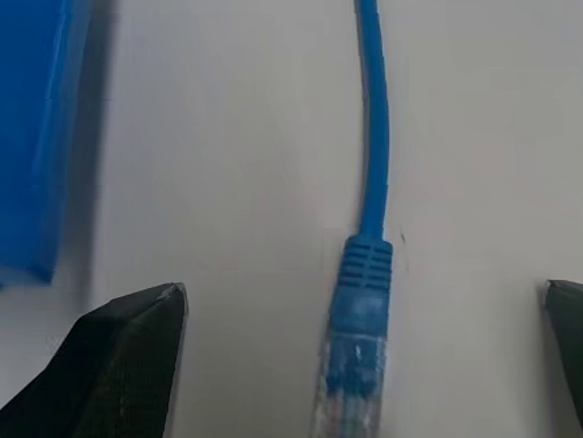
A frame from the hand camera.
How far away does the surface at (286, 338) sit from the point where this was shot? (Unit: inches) 3.9in.
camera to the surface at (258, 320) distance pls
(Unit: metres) 0.103m.
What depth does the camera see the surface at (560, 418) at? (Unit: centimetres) 9.1cm.
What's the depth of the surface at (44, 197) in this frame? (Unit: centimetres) 9.2cm.
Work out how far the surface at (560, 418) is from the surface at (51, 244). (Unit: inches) 3.8in.
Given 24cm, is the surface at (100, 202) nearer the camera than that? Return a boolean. True
